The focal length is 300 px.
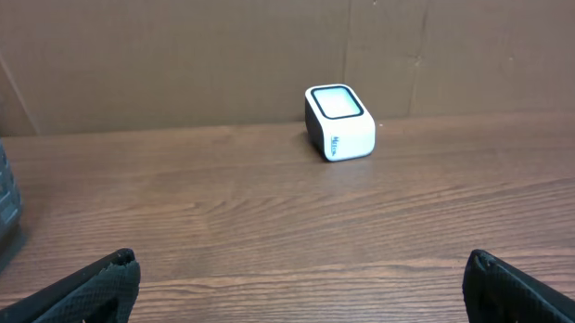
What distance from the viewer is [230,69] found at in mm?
573

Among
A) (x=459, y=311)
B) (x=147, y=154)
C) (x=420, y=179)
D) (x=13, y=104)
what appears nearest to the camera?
(x=459, y=311)

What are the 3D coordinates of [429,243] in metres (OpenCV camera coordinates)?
(0.154, 0.088, 0.322)

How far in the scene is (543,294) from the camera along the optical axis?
0.07 m

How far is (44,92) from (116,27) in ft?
0.66

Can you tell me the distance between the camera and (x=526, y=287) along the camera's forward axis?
0.225 ft

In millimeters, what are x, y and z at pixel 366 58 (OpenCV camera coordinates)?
(153, -199, 576)

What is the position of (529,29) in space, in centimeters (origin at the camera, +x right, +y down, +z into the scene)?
(46.4, -25.4, 56.8)

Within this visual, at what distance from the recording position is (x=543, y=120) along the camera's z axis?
603mm

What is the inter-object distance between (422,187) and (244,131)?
33.5cm

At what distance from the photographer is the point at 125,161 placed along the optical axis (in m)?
0.50

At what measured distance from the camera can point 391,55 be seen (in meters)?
0.58

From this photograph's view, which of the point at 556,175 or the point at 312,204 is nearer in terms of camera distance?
the point at 312,204

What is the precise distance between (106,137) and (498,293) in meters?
0.65

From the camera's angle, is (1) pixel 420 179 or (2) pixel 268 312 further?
(1) pixel 420 179

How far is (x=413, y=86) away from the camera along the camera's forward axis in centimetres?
61.1

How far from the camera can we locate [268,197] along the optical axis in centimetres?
40.2

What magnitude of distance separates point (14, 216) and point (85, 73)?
34.5 centimetres

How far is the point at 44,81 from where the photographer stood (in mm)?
563

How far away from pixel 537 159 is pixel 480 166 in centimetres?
10.3

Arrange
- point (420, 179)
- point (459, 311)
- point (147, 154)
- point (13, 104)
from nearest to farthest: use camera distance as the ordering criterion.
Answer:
point (459, 311) → point (420, 179) → point (147, 154) → point (13, 104)

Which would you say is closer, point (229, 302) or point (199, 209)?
point (229, 302)

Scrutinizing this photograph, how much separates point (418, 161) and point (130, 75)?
539mm
